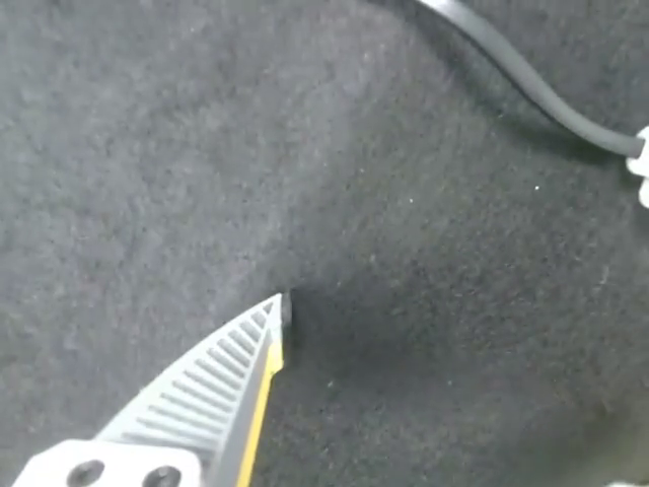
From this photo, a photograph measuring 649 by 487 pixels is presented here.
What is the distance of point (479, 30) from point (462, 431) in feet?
0.370

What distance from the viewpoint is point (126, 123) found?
119 millimetres

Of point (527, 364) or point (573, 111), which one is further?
point (527, 364)

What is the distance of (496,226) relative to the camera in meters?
0.127

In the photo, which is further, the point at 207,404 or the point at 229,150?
the point at 229,150

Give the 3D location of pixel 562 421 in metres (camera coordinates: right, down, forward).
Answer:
(0.077, 0.057, 0.143)

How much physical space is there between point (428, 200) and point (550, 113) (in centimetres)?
3.6

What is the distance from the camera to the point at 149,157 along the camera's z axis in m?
0.122

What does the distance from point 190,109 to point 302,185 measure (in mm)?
35

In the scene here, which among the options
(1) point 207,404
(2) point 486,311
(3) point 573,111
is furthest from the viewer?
(2) point 486,311

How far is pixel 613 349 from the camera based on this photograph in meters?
0.138

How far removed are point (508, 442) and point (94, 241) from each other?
0.136 m

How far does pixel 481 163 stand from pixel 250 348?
3.02 inches

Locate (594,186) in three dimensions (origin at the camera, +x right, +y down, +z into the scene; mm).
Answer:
(76, -14, 126)

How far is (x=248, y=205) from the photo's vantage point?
12.6 cm

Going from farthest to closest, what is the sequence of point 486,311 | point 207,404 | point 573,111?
point 486,311 → point 573,111 → point 207,404

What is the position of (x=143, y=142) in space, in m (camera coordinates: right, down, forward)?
(-0.044, -0.025, 0.121)

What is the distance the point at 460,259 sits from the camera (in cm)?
12.9

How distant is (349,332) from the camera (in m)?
0.131

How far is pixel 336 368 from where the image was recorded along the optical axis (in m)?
0.134

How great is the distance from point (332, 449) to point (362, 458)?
10mm

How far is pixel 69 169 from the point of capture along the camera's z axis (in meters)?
0.122
